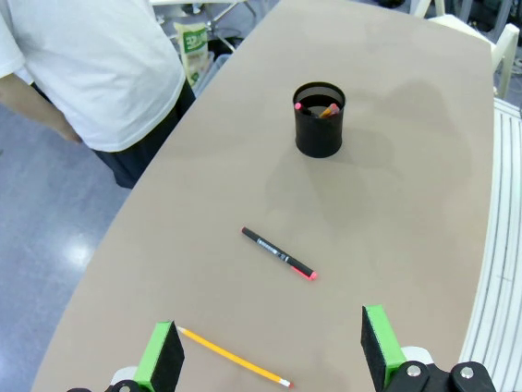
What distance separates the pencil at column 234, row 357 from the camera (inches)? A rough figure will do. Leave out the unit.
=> 17
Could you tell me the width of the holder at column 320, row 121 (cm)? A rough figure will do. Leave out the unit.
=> 7
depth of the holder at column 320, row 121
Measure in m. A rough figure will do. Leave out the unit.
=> 0.48
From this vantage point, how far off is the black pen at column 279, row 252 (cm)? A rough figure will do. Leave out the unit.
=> 49
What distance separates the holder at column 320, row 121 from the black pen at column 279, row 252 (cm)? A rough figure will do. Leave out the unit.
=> 21
